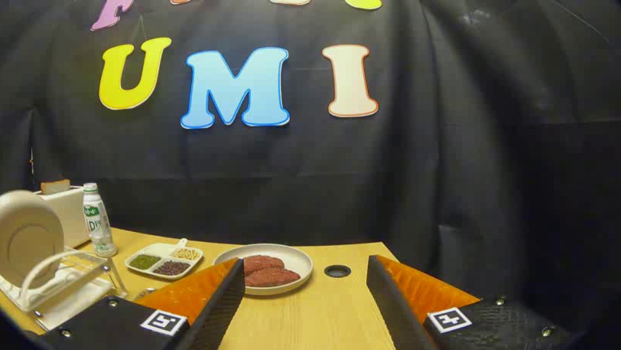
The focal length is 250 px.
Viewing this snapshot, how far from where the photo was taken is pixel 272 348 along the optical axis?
24.1cm

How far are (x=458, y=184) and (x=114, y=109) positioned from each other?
3.816 ft

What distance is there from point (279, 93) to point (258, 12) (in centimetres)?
37.7

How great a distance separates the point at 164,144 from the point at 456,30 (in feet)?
3.575

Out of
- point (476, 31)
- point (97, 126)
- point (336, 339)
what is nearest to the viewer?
point (336, 339)

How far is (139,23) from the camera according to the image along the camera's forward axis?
621 mm

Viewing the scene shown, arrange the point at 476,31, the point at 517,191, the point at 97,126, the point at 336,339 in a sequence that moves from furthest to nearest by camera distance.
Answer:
the point at 97,126, the point at 476,31, the point at 517,191, the point at 336,339

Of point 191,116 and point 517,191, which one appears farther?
point 191,116

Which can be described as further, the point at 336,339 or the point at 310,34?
the point at 310,34

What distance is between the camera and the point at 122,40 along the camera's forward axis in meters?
0.617

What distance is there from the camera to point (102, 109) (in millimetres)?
633

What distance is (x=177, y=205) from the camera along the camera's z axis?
0.705m

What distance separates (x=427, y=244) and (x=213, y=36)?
1074 mm

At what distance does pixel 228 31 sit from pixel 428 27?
0.742 meters

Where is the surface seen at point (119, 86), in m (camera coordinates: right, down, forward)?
(-0.674, -0.344, 0.638)

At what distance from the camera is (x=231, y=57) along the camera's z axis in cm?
69.4

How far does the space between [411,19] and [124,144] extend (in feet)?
3.828

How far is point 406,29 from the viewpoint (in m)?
0.738

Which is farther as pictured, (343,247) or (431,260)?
(431,260)

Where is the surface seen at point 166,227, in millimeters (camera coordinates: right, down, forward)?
(-466, 202, 703)

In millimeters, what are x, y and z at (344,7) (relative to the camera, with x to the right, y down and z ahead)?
(129, -716, 732)

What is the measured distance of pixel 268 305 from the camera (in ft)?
1.148

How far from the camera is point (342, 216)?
76.1cm
